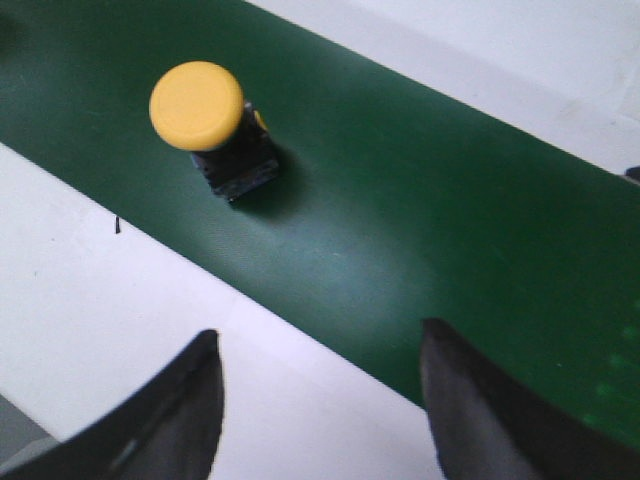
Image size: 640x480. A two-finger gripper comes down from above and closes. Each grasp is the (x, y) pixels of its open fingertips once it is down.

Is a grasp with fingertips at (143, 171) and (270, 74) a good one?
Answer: Yes

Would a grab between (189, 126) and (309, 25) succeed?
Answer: No

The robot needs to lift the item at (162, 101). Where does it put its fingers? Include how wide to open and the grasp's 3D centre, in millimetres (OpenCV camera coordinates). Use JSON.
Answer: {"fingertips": [[162, 173], [272, 96]], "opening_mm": 60, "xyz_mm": [-44, -42, 219]}

